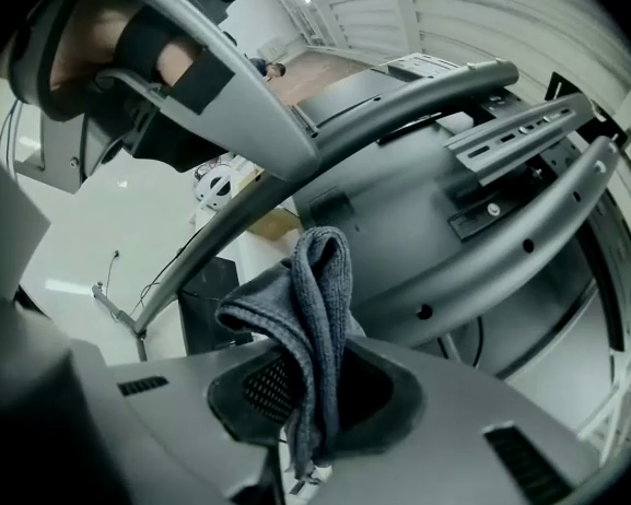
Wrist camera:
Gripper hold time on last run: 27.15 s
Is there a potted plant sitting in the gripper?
No, no plant there
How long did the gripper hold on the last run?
The gripper held for 27.15 s on the last run.
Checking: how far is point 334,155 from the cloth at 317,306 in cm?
18.5
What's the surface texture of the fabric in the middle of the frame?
Ribbed, knit-like weave
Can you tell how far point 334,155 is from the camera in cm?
18.7
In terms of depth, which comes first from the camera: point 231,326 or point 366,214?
point 231,326
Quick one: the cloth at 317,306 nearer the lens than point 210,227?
Yes
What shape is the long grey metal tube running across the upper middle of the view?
Long, curved bar
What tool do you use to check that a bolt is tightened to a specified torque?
A torque wrench
